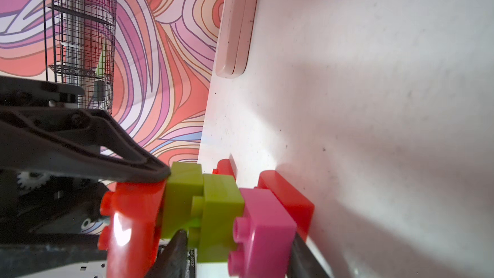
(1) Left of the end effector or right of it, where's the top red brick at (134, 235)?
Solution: left
